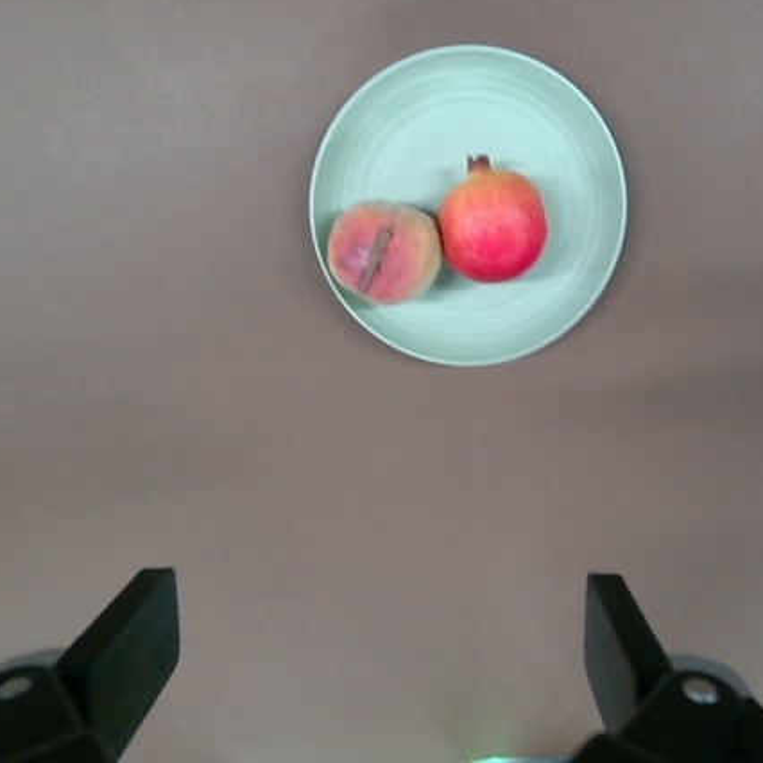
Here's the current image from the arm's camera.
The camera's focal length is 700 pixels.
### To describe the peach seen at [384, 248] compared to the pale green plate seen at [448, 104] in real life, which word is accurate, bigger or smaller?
smaller

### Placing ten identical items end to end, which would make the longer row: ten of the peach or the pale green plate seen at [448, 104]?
the pale green plate

